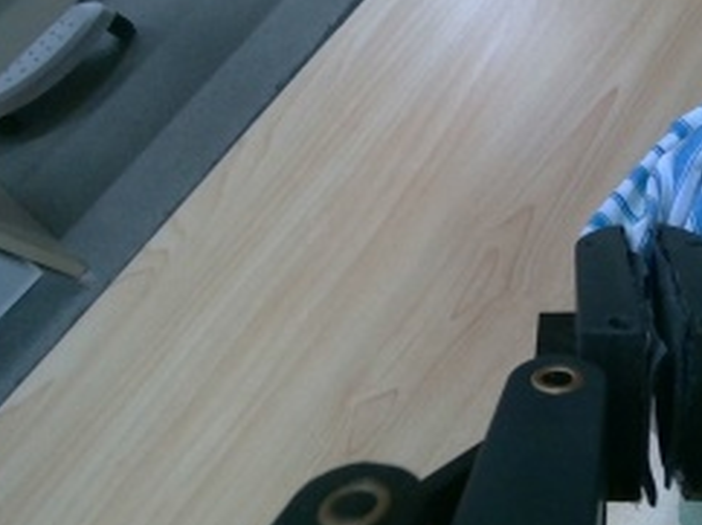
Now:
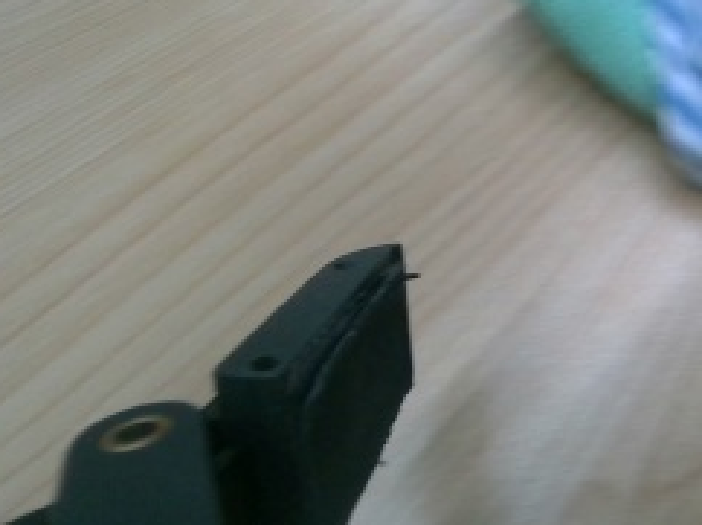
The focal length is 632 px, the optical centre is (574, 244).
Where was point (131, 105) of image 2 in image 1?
out of view
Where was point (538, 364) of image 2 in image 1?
out of view
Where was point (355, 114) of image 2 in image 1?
out of view
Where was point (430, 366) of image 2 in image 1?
out of view
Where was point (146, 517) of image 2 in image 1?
on the gripper
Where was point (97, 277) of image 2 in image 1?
out of view
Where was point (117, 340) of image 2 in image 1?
out of view
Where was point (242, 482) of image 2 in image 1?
on the gripper
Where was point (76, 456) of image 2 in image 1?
on the gripper
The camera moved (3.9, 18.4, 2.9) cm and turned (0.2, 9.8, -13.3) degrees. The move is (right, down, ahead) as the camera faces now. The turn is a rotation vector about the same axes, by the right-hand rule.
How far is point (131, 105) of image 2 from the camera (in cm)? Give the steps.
Match in image 1: out of view, so can't triangulate
Depth ≈ 16.1 cm
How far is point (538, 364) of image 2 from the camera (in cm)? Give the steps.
Match in image 1: out of view, so can't triangulate
Depth ≈ 13.0 cm
